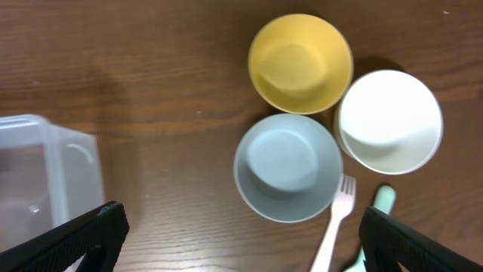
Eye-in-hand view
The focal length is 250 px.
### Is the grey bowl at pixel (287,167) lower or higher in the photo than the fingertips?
Higher.

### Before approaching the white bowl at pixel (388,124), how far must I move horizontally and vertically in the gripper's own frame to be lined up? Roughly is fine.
20 cm to the right, 5 cm down.

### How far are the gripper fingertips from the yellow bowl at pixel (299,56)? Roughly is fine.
Around 28 cm.

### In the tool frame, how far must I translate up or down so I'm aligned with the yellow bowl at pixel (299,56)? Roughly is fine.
3 cm up.

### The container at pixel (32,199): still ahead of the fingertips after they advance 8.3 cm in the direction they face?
Yes.

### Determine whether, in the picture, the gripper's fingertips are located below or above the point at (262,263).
Above.

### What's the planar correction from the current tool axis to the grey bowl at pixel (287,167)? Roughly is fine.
6 cm to the right, 10 cm down.

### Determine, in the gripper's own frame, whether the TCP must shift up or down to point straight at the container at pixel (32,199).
Down.

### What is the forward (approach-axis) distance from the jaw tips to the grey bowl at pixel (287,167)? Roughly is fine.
Around 20 cm.

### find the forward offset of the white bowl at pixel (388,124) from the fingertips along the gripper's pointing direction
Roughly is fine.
Around 23 cm.

